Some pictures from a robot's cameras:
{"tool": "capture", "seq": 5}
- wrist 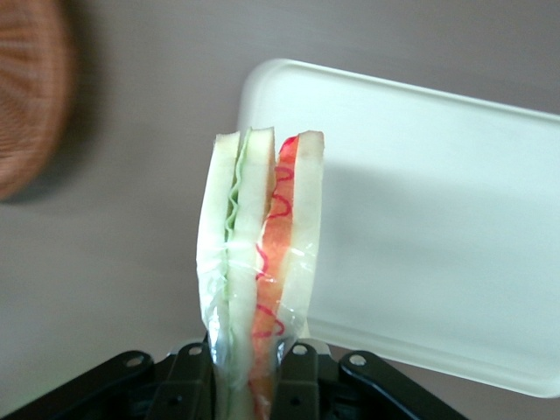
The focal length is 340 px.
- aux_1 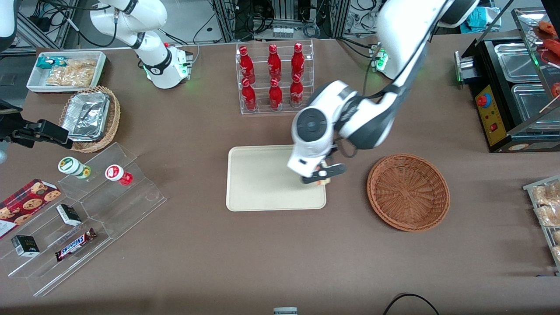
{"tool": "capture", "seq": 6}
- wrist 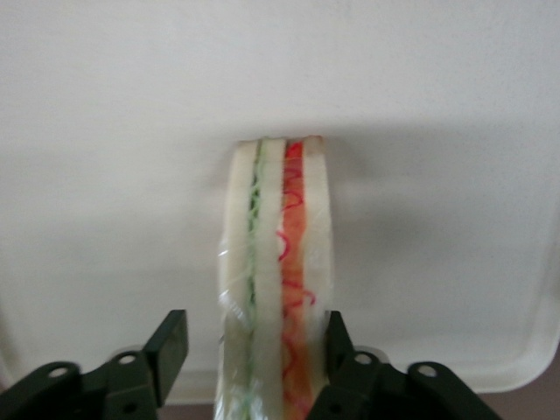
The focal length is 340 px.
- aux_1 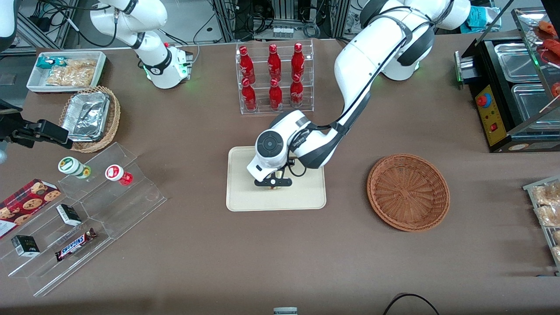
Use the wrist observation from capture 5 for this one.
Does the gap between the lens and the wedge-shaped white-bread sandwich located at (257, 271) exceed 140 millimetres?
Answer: No
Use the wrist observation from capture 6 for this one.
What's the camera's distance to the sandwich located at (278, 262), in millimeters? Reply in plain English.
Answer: Approximately 134 millimetres.
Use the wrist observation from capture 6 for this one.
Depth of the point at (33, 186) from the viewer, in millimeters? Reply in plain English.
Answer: 195 millimetres from the camera.
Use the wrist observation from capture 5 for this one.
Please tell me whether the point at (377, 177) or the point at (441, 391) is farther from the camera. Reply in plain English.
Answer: The more distant is the point at (441, 391).
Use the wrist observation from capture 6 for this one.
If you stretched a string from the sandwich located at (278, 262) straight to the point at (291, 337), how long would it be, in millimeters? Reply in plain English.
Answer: Looks like 29 millimetres.
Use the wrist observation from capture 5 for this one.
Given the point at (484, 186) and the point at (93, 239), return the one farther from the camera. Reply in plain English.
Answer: The point at (93, 239) is the farther one.
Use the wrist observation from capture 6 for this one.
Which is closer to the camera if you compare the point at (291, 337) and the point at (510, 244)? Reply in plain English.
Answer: Going with the point at (291, 337).
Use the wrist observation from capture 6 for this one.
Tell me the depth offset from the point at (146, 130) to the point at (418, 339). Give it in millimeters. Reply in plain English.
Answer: It's 51 millimetres farther away.
